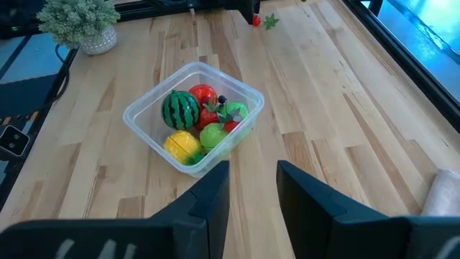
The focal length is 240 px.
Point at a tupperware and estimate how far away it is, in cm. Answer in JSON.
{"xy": [194, 119], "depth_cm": 37.8}
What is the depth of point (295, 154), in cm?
38.0
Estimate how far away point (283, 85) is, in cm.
48.0
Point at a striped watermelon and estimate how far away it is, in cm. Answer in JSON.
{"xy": [179, 110], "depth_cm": 36.8}
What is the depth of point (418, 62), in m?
0.465
